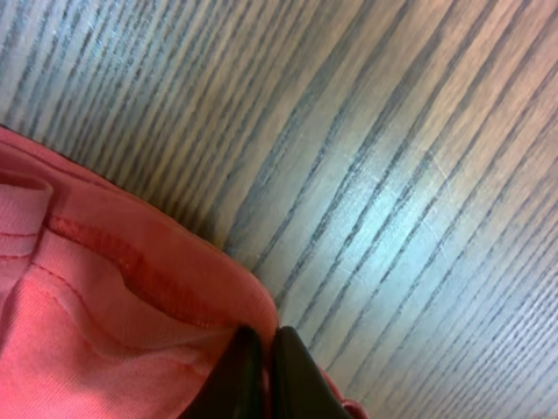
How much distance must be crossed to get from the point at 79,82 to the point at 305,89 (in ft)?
0.19

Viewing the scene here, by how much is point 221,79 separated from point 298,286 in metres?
0.07

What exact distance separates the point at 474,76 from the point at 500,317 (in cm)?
9.1

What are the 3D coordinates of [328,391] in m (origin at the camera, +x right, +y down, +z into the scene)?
(0.008, 0.030, 0.062)

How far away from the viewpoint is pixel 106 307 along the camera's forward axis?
0.346ft

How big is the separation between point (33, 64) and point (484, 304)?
0.533 feet

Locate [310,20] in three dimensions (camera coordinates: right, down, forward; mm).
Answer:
(8, -49, 99)

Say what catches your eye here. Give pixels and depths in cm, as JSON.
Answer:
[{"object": "hem", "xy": [71, 290], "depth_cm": 10.4}]

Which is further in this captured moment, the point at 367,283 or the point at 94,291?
the point at 367,283

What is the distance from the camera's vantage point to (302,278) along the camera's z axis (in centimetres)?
12.3

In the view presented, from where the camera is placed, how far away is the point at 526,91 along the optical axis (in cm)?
11.7

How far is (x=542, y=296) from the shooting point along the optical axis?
0.15 metres

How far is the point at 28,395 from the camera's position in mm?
112

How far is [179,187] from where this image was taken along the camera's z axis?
0.348 ft

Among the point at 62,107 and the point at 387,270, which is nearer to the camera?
the point at 62,107

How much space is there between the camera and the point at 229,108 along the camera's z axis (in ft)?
0.33

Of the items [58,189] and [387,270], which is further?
[387,270]

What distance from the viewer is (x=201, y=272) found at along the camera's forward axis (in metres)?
0.10
